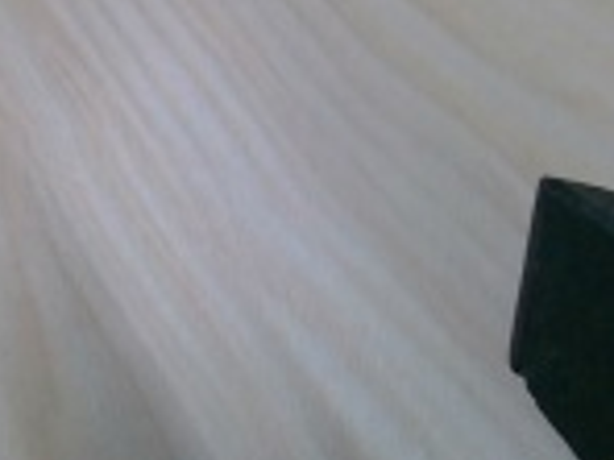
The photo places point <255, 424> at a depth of 14.4 cm.
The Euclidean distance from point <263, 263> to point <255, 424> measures 2.7 cm.
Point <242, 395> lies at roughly 14.6 cm from the camera.
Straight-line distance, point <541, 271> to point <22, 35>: 11.5 cm.
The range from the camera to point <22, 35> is 17.1 cm.
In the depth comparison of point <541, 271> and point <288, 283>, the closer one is point <541, 271>.
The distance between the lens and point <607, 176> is 17.3 cm.
